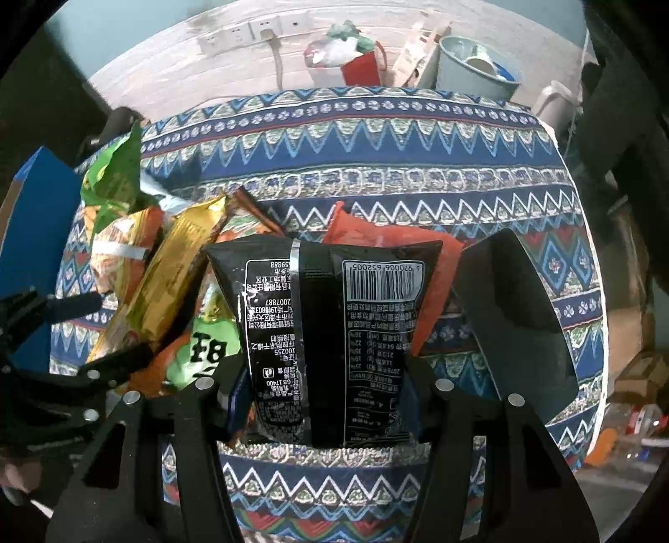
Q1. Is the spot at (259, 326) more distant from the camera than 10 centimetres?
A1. No

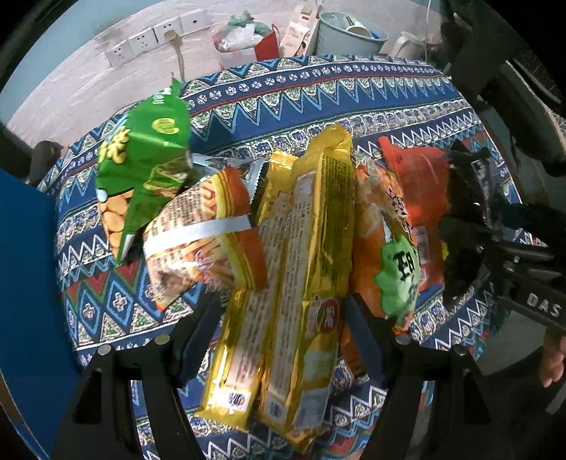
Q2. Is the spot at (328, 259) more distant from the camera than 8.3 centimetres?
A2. Yes

